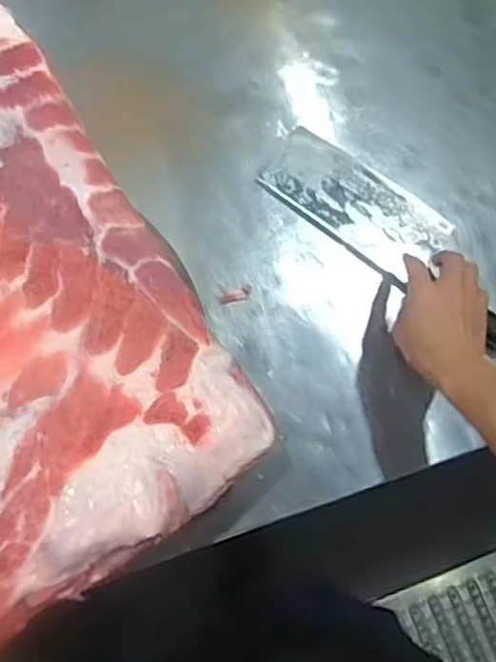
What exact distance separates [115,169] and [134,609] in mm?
761

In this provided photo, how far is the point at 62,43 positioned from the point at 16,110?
0.694 feet

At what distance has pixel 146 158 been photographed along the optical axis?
2.401ft

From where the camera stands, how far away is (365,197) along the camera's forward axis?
28.64 inches

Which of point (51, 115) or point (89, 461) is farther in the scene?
point (51, 115)

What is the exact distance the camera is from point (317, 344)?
69.2 centimetres

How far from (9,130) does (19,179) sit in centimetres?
5.7

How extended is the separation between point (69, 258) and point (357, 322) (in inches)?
12.33

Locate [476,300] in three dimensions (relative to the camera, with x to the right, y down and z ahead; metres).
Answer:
(0.221, -0.031, 0.625)

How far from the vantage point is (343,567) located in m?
1.262

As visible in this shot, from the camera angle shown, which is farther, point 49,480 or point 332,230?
point 332,230

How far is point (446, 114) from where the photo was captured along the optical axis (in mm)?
764

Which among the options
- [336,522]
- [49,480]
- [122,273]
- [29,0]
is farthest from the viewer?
[336,522]

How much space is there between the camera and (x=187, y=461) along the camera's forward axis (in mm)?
538

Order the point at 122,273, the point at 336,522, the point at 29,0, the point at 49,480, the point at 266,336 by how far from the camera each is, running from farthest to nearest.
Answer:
the point at 336,522, the point at 29,0, the point at 266,336, the point at 122,273, the point at 49,480

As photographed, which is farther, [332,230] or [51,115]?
[332,230]

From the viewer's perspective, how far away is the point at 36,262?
0.552m

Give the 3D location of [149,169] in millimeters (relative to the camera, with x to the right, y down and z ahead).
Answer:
(-117, -192, 728)

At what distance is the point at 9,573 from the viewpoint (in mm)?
488

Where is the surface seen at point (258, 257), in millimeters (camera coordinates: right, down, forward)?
(12, -83, 703)

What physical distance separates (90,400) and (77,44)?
0.479 m

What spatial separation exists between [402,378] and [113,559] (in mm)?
357

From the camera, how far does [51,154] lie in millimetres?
586
